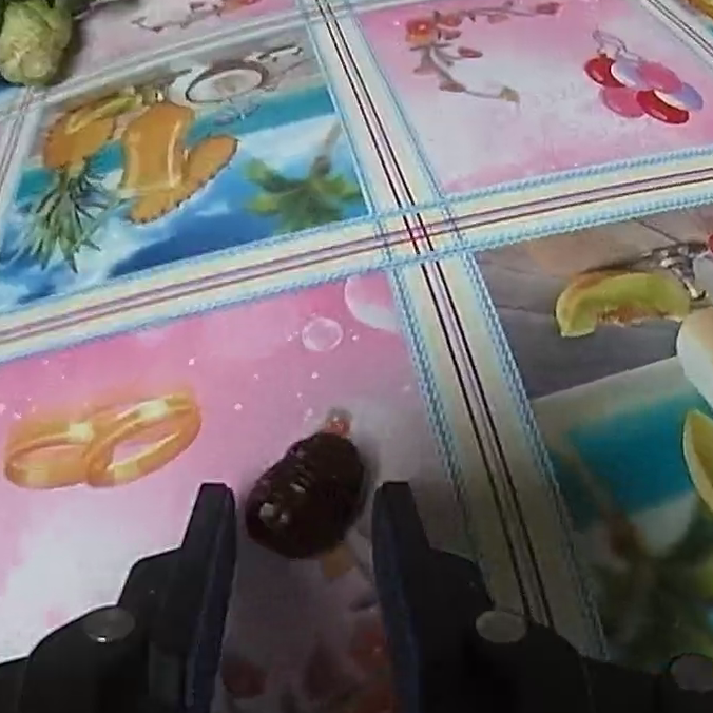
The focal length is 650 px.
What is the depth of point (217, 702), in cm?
11.3
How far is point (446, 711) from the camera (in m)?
0.07
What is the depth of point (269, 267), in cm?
17.6
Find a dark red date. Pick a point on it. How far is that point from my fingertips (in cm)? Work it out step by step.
Where the fingertips would meet: pixel (304, 523), depth ≈ 12.9 cm
Dark red date: pixel (305, 499), depth ≈ 12.8 cm
Ahead = object depth - fingertip depth = 12.8 - 12.9 = -0.1 cm
Right of the fingertips ≈ 0.0 cm
Down from the fingertips ≈ -0.6 cm
Straight-line distance = sqrt(ahead^2 + right^2 + down^2) = sqrt((-0.1)^2 + 0.0^2 + (-0.6)^2) = 0.6 cm
